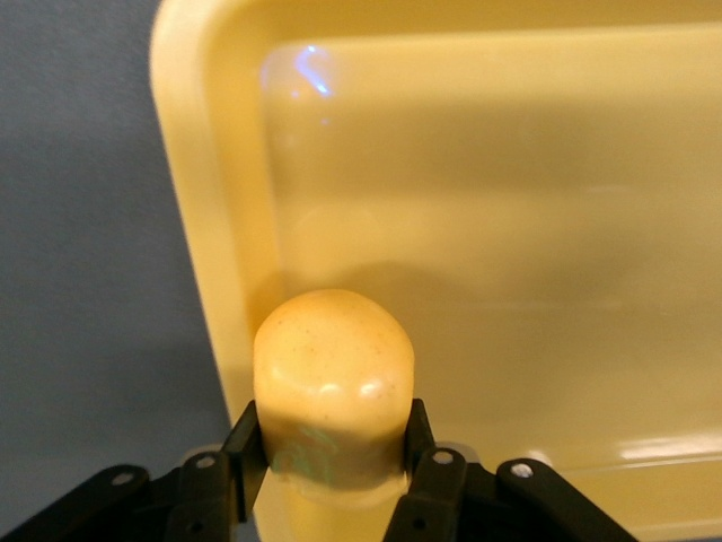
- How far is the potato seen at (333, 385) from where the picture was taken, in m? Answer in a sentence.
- The camera is separated from the potato seen at (333, 385) by 0.123m.
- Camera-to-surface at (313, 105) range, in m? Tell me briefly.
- From the lens, the surface at (313, 105) is about 0.147m away.
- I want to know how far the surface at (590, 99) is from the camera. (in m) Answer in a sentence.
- In camera coordinates, the surface at (590, 99) has a depth of 0.152m.
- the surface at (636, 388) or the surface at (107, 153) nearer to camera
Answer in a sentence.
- Comparing how far the surface at (636, 388) and the surface at (107, 153) are from the camera, the nearer is the surface at (107, 153).
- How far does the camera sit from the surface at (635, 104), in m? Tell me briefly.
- The surface at (635, 104) lies at roughly 0.154m from the camera.
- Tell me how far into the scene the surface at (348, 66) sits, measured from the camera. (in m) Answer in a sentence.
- The distance from the camera to the surface at (348, 66) is 0.142m.
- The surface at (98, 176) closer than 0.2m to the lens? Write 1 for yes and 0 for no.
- 1
